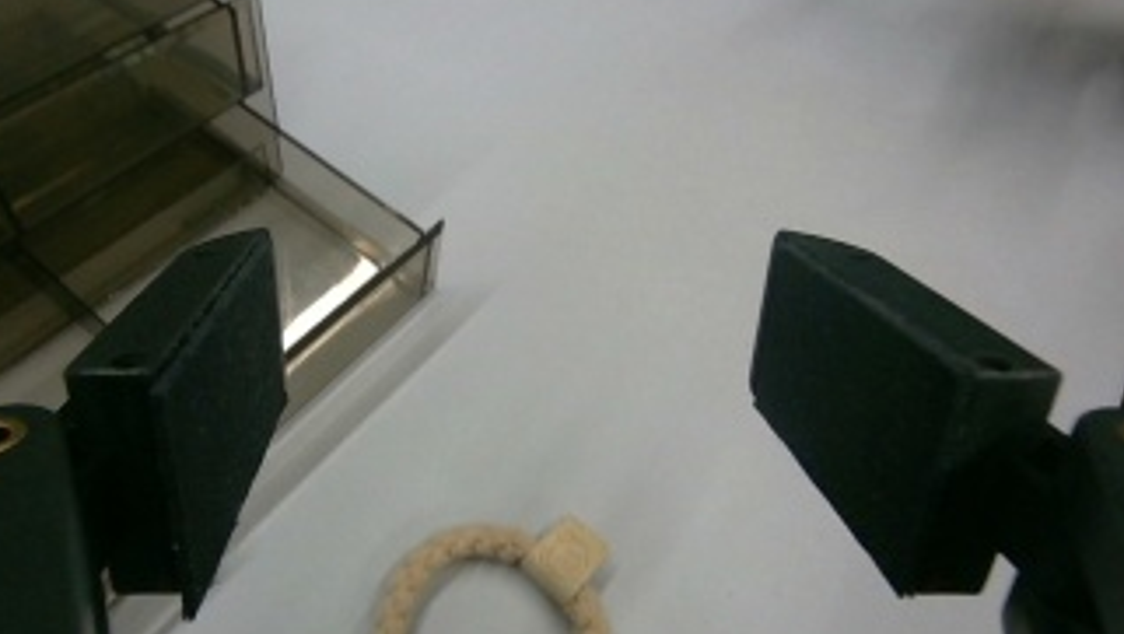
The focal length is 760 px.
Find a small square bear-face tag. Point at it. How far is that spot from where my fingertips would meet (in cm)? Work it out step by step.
Where the fingertips would meet: at (533, 329), depth: about 11.2 cm
Small square bear-face tag: at (565, 558), depth: about 17.9 cm
Forward = object depth - fingertip depth = 17.9 - 11.2 = 6.7 cm
Right of the fingertips: about 1.4 cm
Down from the fingertips: about 5.5 cm
Distance = sqrt(forward^2 + right^2 + down^2) = sqrt(6.7^2 + 1.4^2 + 5.5^2) = 8.8 cm
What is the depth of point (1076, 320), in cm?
24.5
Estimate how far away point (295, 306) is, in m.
0.23
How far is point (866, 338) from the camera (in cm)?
8.5
